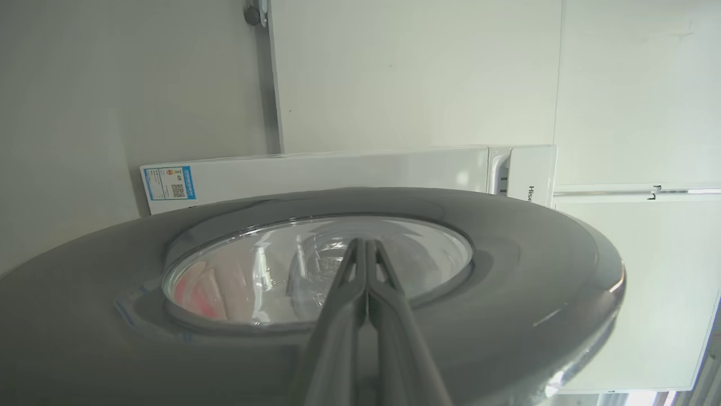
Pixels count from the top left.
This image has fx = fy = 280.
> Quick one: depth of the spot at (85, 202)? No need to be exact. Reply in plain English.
Estimated at 0.50 meters.
